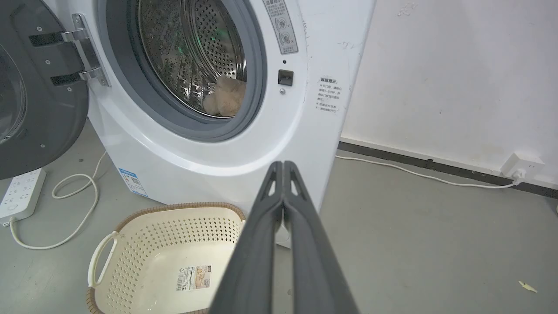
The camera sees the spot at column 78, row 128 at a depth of 46.5 cm.
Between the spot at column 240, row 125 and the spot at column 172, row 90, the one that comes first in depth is the spot at column 240, row 125.
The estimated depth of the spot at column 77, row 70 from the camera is 40.8 cm.
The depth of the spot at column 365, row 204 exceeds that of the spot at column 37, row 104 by 34.3 cm.
